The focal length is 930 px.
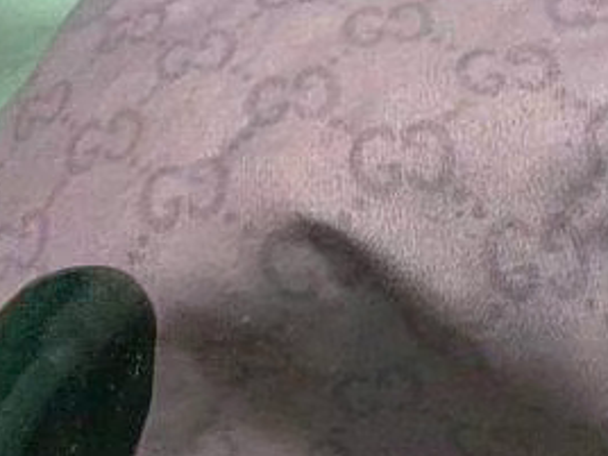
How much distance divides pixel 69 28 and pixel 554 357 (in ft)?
0.469

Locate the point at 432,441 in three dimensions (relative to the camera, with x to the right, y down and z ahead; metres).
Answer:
(0.022, 0.037, 0.158)

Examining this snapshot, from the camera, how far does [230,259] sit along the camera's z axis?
149 mm

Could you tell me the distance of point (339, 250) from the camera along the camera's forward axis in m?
0.143

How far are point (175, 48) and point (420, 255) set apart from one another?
0.072 metres

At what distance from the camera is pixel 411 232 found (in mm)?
141

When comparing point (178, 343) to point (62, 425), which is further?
point (178, 343)

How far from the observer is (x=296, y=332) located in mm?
151

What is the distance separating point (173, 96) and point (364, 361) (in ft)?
0.196

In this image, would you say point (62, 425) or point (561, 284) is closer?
point (62, 425)

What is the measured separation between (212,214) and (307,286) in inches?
0.77

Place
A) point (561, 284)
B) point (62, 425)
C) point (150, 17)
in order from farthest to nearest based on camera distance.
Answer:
point (150, 17) > point (561, 284) > point (62, 425)

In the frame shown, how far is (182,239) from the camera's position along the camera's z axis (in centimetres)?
15.2

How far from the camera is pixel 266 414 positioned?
16.2 cm

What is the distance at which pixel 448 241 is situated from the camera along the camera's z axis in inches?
5.49

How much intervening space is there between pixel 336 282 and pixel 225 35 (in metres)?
0.060

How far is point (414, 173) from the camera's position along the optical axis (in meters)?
0.143

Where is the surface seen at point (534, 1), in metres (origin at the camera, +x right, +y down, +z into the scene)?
(0.041, -0.040, 0.164)

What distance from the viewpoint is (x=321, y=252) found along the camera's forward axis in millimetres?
145

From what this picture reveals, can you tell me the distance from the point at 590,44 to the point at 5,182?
4.45 inches

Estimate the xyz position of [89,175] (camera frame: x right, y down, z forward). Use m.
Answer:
(-0.038, -0.009, 0.169)

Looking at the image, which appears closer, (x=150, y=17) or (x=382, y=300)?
(x=382, y=300)

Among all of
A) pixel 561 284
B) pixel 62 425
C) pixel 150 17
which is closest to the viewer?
pixel 62 425
